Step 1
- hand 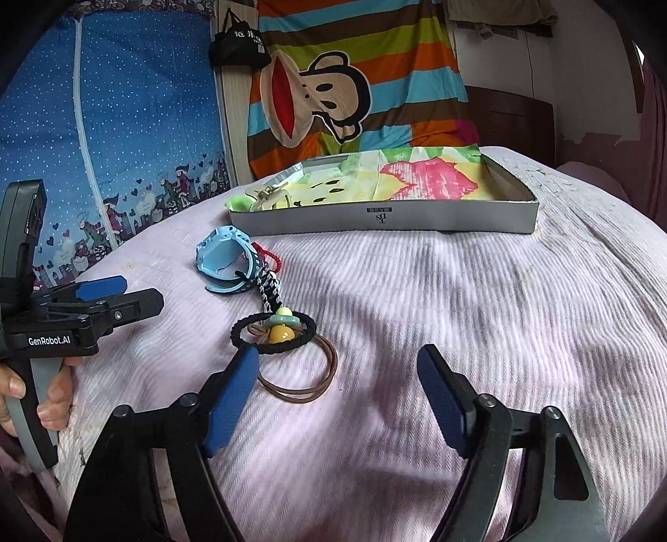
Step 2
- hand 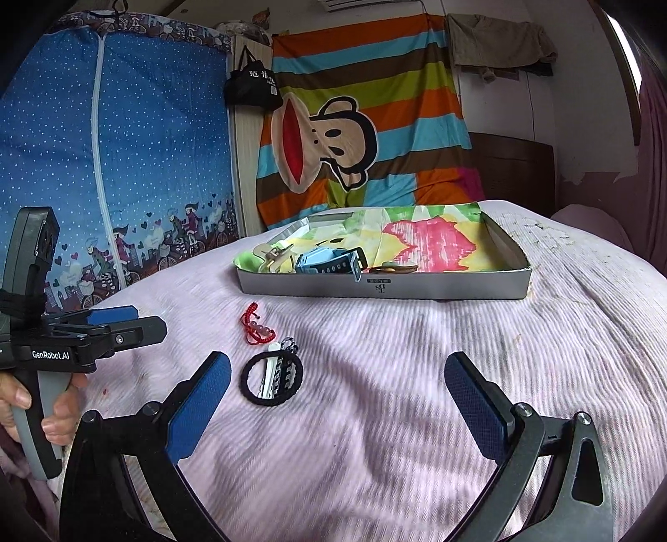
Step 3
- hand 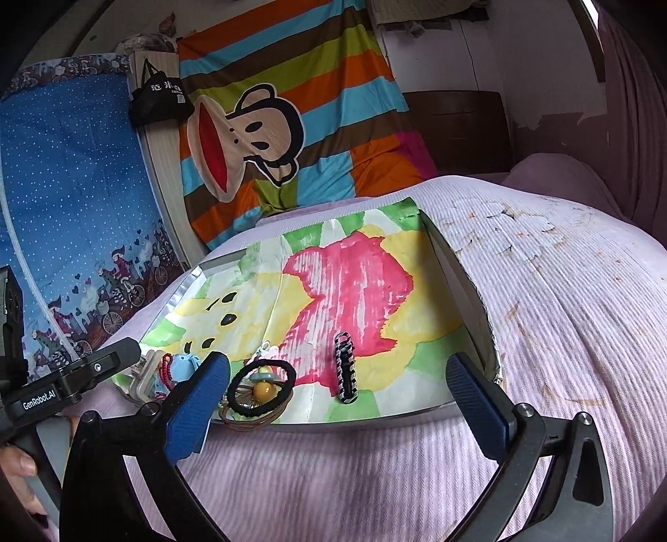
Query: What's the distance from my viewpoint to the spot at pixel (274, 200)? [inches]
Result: 47.7 inches.
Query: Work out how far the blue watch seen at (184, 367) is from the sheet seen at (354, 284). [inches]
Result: 7.3 inches.
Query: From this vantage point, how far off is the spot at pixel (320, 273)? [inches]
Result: 11.8 inches.
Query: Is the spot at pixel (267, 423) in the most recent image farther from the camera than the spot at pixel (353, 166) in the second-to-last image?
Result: No.
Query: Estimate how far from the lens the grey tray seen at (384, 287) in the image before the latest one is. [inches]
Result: 10.0 inches.
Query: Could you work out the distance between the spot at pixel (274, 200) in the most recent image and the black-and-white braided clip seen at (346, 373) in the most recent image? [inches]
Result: 46.4 inches.
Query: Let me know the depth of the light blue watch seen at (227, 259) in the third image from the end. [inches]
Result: 9.2 inches.
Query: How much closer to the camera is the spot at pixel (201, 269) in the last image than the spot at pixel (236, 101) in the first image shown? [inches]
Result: 29.6 inches.
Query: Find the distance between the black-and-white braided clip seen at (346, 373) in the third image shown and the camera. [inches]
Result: 6.9 inches.
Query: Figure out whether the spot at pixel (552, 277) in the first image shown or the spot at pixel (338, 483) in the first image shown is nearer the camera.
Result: The spot at pixel (338, 483) in the first image shown.
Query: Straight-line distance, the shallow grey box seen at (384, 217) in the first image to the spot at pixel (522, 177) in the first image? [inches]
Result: 11.6 inches.
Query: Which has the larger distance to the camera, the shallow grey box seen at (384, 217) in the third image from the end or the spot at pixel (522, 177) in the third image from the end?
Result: The spot at pixel (522, 177) in the third image from the end.
